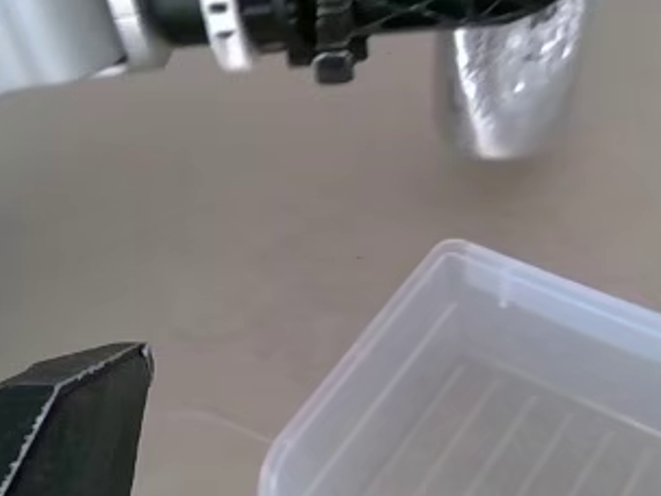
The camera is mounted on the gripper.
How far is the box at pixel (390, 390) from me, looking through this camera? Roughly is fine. 0.28 m
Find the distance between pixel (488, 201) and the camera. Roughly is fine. 0.34 m
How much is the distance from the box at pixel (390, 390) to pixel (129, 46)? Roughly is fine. 0.14 m
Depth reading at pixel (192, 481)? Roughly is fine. 0.28 m
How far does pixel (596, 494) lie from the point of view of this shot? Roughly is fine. 0.25 m
